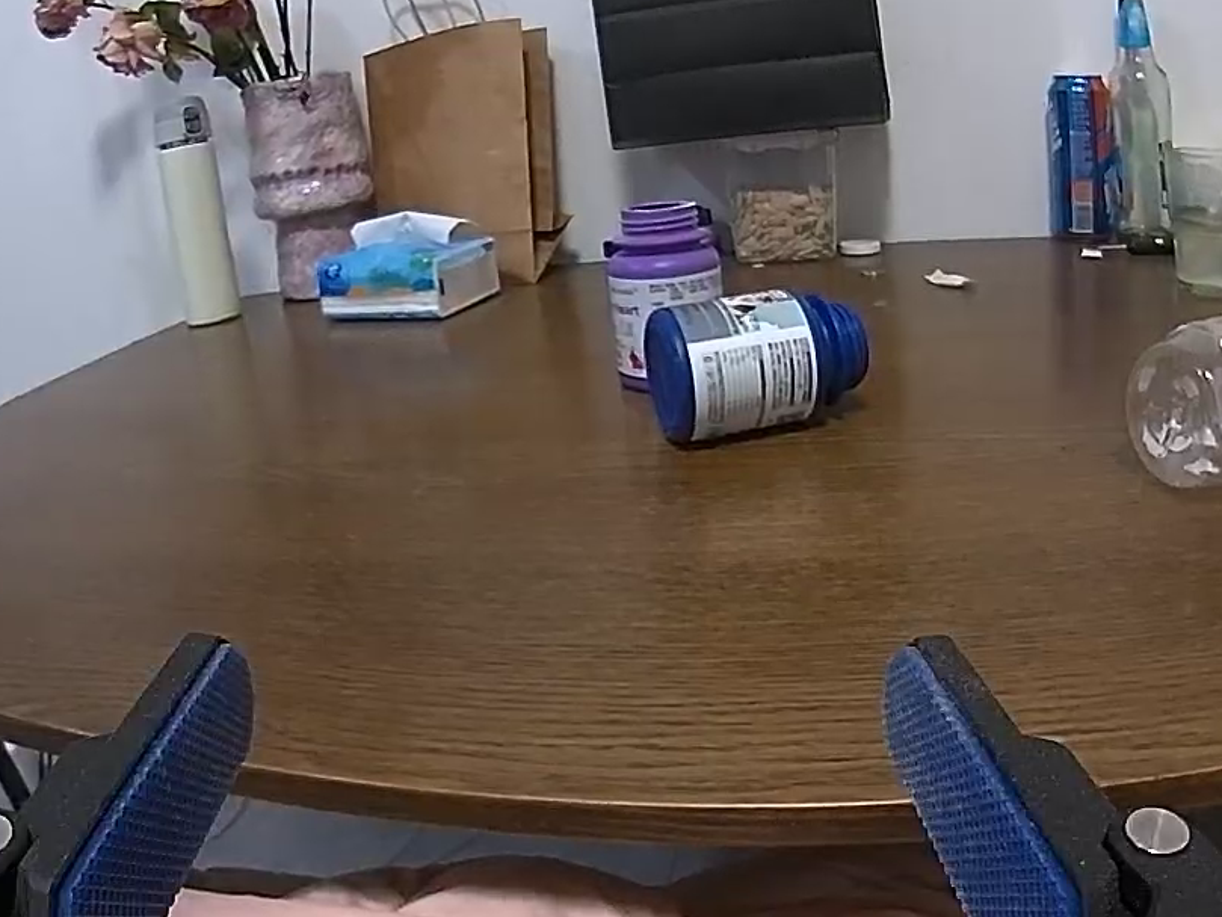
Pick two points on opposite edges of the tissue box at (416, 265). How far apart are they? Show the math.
True span ≈ 15.9 cm
Opposite edges: (321, 264), (496, 267)
Span in the image = √((496 − 321)² + (267 − 264)²) = 175 px
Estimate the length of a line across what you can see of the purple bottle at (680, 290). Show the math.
True span ≈ 6.1 cm
Opposite edges: (610, 299), (721, 286)
Span in the image = √((721 − 610)² + (299 − 286)²) = 112 px
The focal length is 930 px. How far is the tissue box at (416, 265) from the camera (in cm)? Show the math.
Distance = focal length × true span ÷ span in the image = 930 × 15.9 ÷ 175 = 84.5 cm
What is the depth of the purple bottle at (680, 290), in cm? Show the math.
Distance = focal length × true span ÷ span in the image = 930 × 6.1 ÷ 112 = 50.7 cm
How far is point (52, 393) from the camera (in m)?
0.711
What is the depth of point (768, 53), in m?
0.762
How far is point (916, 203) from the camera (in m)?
0.893
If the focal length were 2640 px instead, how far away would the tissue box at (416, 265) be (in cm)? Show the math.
Distance = focal length × true span ÷ span in the image = 2640 × 15.9 ÷ 175 = 239.9 cm
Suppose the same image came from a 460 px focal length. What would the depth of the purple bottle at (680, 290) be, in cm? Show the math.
Distance = focal length × true span ÷ span in the image = 460 × 6.1 ÷ 112 = 25.1 cm
